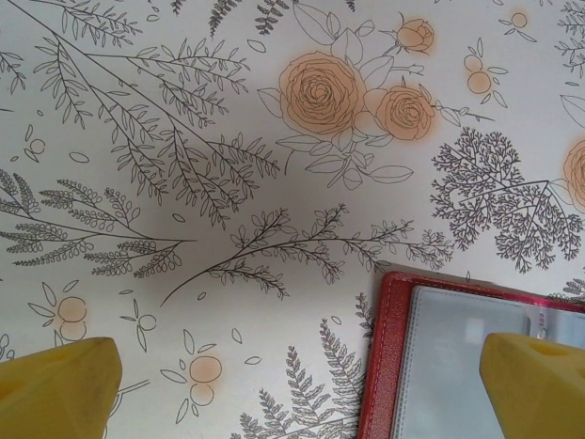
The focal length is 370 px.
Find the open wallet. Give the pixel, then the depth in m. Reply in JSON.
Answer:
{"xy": [384, 368], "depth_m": 0.157}

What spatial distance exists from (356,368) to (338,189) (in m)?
0.079

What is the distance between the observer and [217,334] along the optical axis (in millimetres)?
152

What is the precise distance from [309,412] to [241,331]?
0.148ft

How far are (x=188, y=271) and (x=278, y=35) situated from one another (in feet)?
0.371

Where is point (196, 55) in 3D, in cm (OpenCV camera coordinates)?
(-4.2, -7.2, 16.0)

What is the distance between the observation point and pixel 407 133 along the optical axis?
6.74 inches

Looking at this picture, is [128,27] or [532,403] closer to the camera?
[532,403]

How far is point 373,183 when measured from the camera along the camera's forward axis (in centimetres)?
16.7

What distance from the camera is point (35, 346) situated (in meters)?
0.142

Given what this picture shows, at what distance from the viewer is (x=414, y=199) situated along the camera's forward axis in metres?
0.169

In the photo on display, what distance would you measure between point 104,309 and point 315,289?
3.41 inches

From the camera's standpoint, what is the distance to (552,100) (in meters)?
0.184

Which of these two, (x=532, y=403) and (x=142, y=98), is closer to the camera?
(x=532, y=403)

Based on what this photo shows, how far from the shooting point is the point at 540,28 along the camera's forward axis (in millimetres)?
186

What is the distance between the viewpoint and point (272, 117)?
0.163 m

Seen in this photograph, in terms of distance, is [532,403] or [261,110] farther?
[261,110]

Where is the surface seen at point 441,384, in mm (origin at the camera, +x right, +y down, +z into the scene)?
(65, 73, 160)
